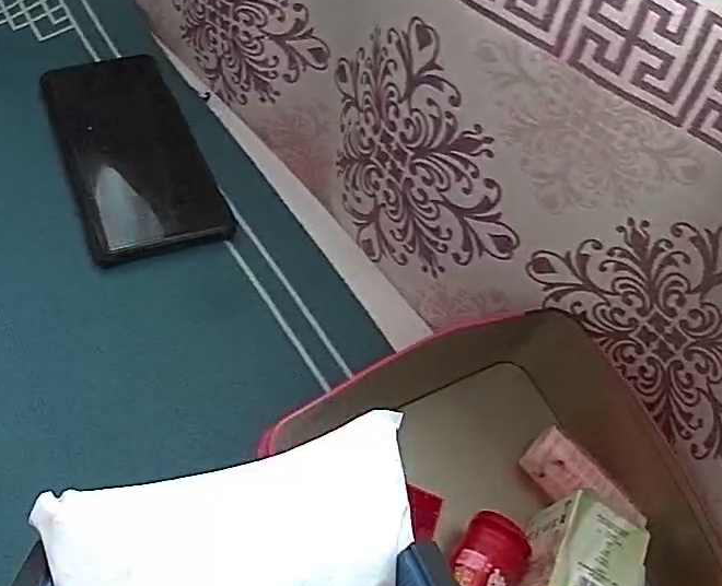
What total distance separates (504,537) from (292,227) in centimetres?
19.8

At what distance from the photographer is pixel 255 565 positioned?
0.102m

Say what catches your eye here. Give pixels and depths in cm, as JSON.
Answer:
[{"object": "patterned curtain", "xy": [625, 168], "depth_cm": 25.0}, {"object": "black phone", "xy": [138, 157], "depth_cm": 35.8}]

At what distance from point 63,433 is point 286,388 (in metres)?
0.104

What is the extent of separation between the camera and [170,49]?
17.51 inches

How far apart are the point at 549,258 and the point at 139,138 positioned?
23.4 cm

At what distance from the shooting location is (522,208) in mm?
285

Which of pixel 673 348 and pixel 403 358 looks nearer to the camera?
pixel 403 358

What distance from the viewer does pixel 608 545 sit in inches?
10.23

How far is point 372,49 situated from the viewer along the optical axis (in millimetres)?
314

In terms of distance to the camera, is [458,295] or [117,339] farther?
[458,295]

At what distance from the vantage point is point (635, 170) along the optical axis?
0.817ft

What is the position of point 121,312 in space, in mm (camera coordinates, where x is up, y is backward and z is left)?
(-8, -308, 114)

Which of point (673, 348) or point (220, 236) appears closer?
point (673, 348)

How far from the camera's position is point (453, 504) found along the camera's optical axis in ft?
0.978

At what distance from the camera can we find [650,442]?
0.295 m

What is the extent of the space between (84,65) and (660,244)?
0.349 meters

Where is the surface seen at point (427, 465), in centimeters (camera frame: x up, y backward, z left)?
(-7.9, -30.6, -3.2)
